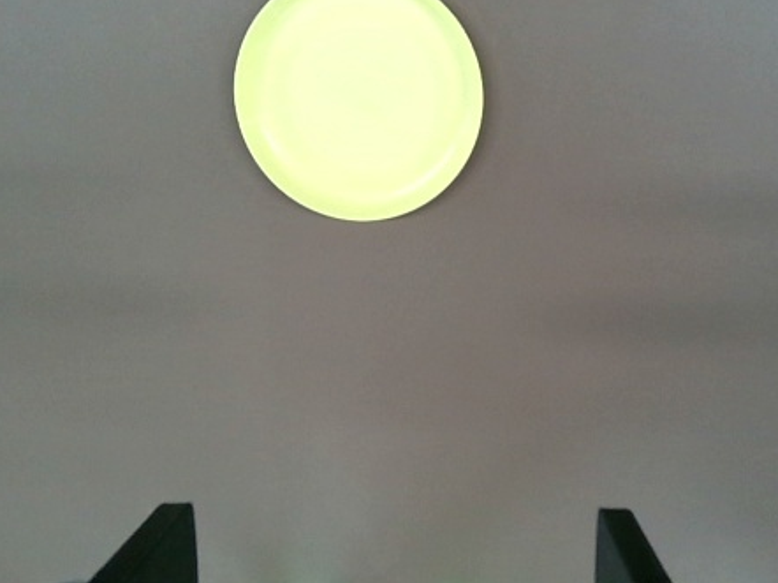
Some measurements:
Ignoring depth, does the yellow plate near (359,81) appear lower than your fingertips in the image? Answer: No
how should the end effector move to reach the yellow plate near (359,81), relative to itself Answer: Left by 52 mm / up by 166 mm / forward by 373 mm
